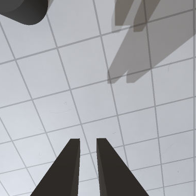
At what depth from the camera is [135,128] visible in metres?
0.176

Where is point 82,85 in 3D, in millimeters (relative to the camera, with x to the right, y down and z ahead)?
(-17, -14, 151)

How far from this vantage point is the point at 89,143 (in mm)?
177

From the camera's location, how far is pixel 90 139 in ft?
0.575

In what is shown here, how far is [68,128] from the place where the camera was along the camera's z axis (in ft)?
0.549

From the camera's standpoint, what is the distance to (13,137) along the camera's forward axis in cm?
16.4

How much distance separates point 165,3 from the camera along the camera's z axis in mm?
134

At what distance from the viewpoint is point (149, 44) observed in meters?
0.144

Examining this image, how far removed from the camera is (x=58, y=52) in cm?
13.8

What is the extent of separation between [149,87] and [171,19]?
6.9 cm

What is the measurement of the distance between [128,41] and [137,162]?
0.157 metres

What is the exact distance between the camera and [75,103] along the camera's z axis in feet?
0.517

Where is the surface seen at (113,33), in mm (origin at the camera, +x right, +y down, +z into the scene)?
(14, -64, 137)

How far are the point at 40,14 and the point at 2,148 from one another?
0.543 feet

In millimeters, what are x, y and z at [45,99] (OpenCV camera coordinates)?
(-61, 2, 152)

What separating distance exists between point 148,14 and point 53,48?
0.098 m
